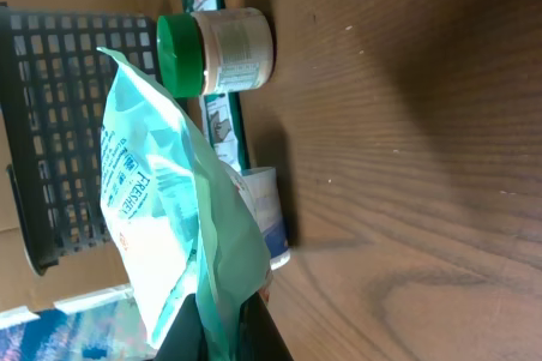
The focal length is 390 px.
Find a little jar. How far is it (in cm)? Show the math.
Position in the image: (214, 43)
Edges: (158, 58), (272, 46)
Size in the image = √((272 - 158)² + (58 - 46)²) = 115 px
True size ≈ 9.2 cm
Distance = focal length × true size / size in the image = 390 × 9.2 / 115 = 31.2 cm
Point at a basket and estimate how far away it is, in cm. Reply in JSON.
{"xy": [50, 74], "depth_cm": 56.3}
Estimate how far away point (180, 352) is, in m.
0.065
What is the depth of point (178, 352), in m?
0.065
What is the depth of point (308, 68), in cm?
26.8
